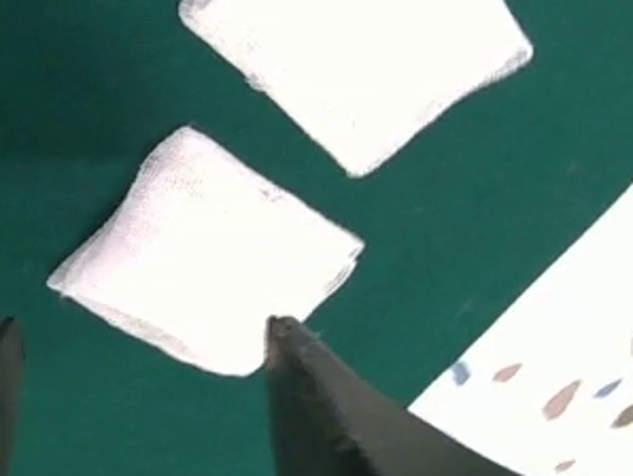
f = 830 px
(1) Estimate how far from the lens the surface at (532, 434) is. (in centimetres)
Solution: 30.9 cm
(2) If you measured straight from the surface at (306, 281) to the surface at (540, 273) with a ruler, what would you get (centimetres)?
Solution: 7.6 cm
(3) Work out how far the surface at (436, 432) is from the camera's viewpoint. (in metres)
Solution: 0.099 m
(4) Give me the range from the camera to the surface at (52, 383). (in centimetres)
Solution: 20.5 cm
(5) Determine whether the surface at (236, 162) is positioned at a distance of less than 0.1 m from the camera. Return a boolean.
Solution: false
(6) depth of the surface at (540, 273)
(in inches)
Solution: 9.9 in
